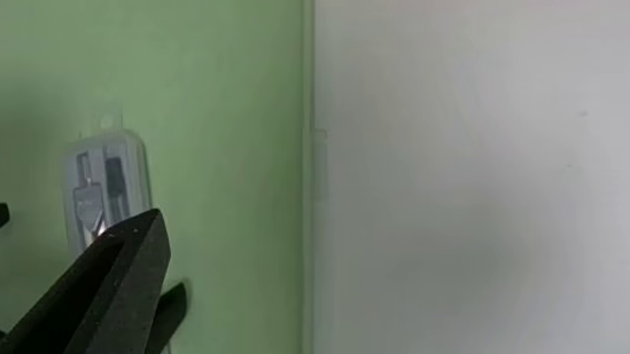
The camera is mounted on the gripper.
1. Compare the depth of the surface at (590, 317) and the surface at (254, 101); which is closer to the camera?
surface at (590, 317)
2. Please give distance of the surface at (196, 227) from the surface at (418, 157). [centimetres] A rough figure will do. Leave out the unit.
10
3. How far is the surface at (542, 80) from me, looking through this camera? [centimetres] A rough figure will do. Leave out the unit.
30
